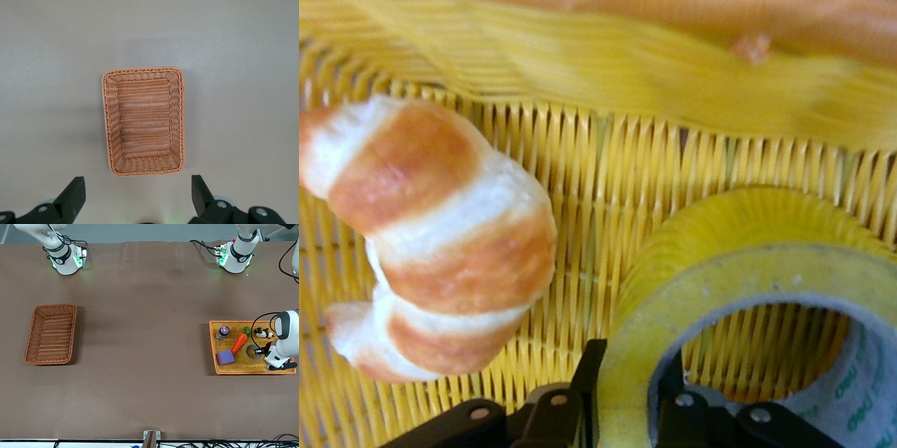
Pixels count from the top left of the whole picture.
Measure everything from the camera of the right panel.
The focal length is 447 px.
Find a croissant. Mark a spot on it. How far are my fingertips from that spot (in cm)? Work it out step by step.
Where the fingertips would meet: at (632, 384), depth ≈ 16.4 cm
Croissant: at (439, 234), depth ≈ 12.4 cm
Ahead = object depth - fingertip depth = 12.4 - 16.4 = -4.0 cm
Right of the fingertips ≈ -5.1 cm
Down from the fingertips ≈ -5.7 cm
Straight-line distance = sqrt(ahead^2 + right^2 + down^2) = sqrt((-4.0)^2 + (-5.1)^2 + (-5.7)^2) = 8.6 cm
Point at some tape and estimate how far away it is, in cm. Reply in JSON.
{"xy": [783, 269], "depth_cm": 11.2}
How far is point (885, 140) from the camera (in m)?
0.14
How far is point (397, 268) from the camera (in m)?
0.13
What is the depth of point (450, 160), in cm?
12.6
